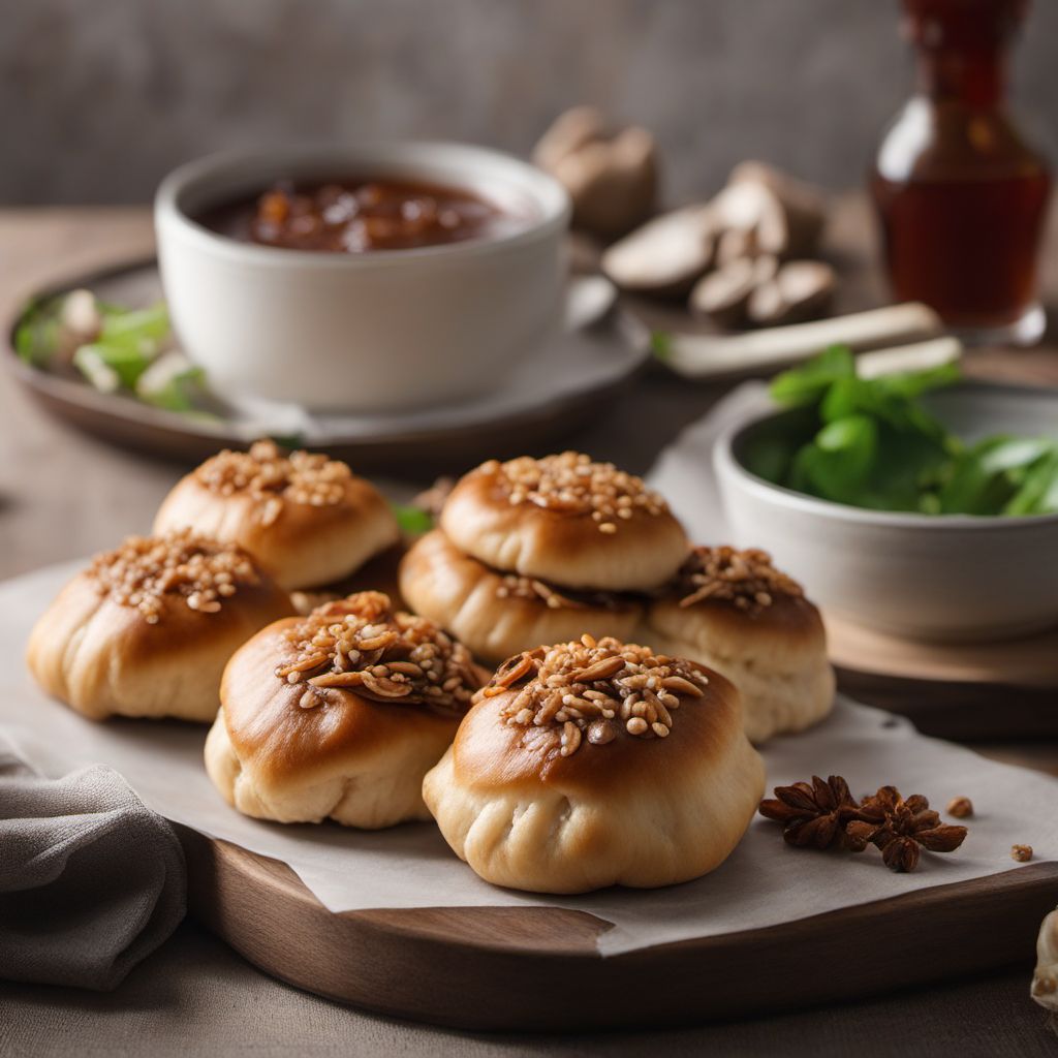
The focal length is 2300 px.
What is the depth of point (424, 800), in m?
0.489
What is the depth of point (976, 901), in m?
0.472
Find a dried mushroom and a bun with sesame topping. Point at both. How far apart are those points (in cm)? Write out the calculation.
Dried mushroom: at (601, 170), depth ≈ 83.8 cm
Bun with sesame topping: at (598, 773), depth ≈ 47.0 cm
Gap across the image ≈ 18.1 cm
Depth gap = 83.8 - 47.0 = 36.8 cm
Distance = √(gap across the image² + depth gap²) = √(18.1² + 36.8²) = 41.0 cm
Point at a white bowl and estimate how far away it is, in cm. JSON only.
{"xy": [361, 296], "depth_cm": 65.5}
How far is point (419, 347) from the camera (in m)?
0.668
